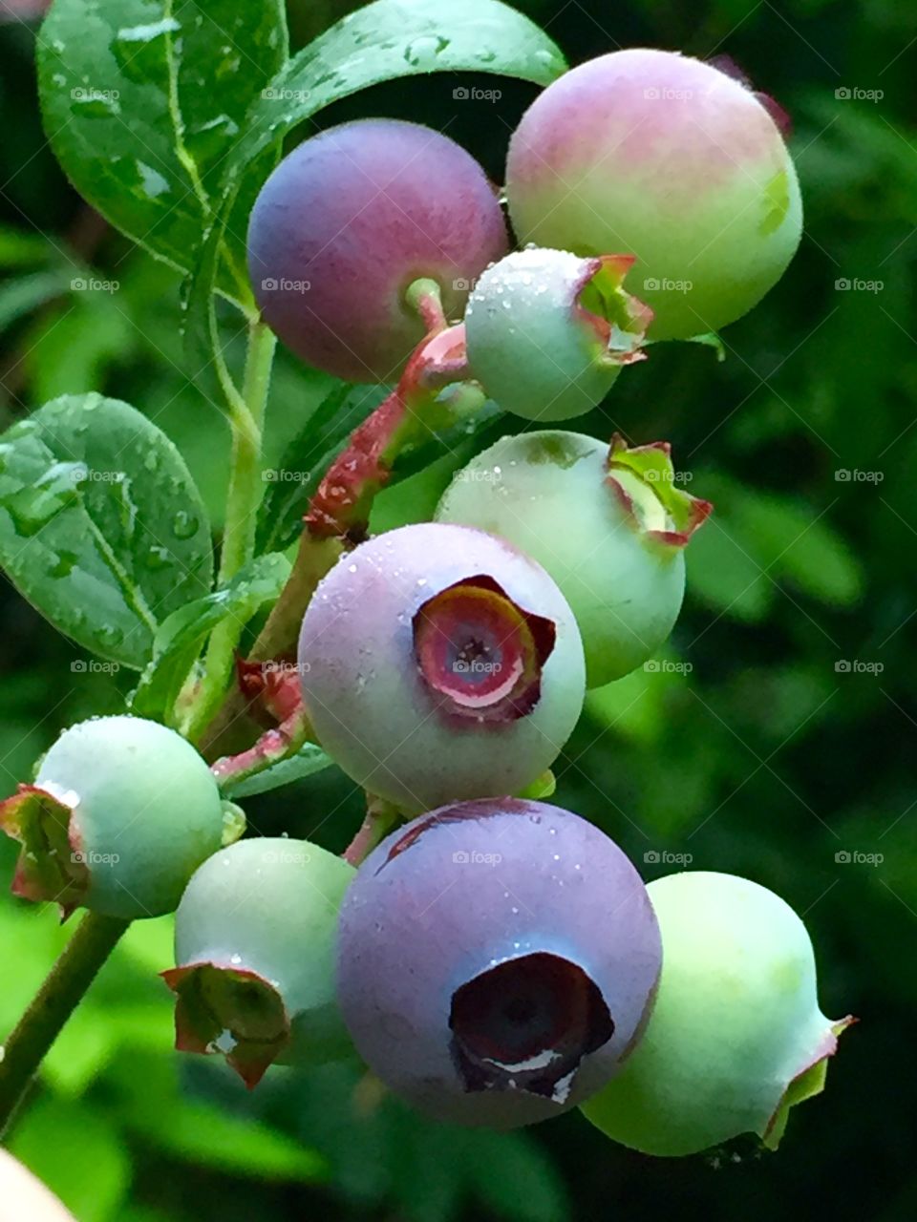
Q: Estimate, in the real 3D scene, the distance from the reddish stem @ (385,436) to the pink-purple unripe blueberry @ (497,962).
A: 2.6 centimetres
Q: What is the depth value of the reddish stem @ (385,436)?
A: 10.6 centimetres
Q: Please tell me the depth of the berry stalk @ (240,512) as seen from the camera.
A: 12.5 centimetres
Q: What depth does the camera see the surface at (480,1005) at?
A: 9.6 centimetres
Q: Estimate the camera's range to the pale green unripe berry @ (721,1021).
A: 10.3 centimetres
Q: depth of the pink-purple unripe blueberry @ (497,962)
A: 9.4 centimetres
Q: Can you tell how far the surface at (208,897) is from the camera?
A: 10.0 centimetres
